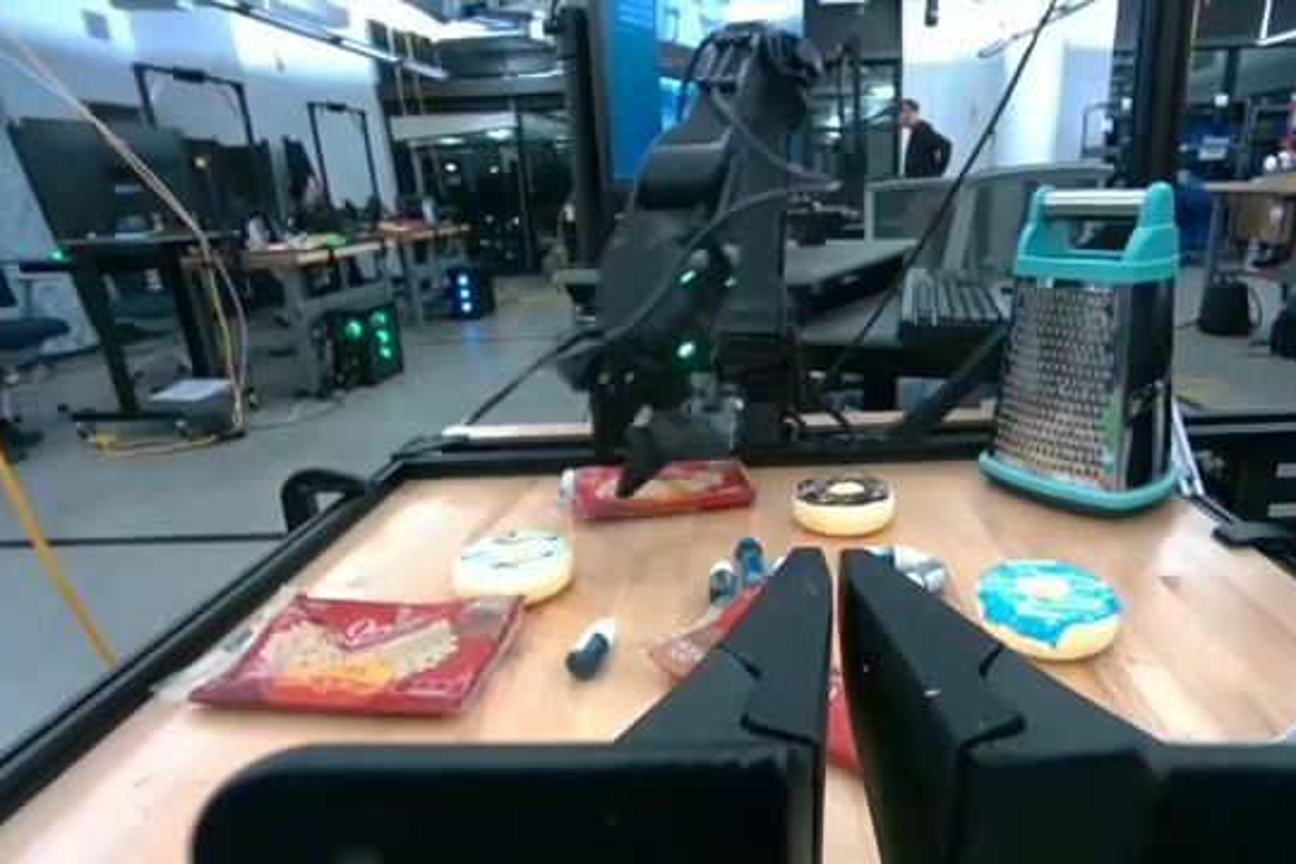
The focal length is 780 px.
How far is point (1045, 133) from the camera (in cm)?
475.3
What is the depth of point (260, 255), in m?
3.954
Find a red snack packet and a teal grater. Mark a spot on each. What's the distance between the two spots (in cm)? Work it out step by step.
Red snack packet: pixel (692, 488), depth ≈ 69.1 cm
Teal grater: pixel (1076, 454), depth ≈ 63.1 cm
Gap across the image ≈ 31.8 cm
Depth gap = 69.1 − 63.1 = 6.0 cm
Straight-line distance = √(gap across the image² + depth gap²) = √(31.8² + 6.0²) = 32.4 cm
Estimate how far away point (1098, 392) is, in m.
0.614
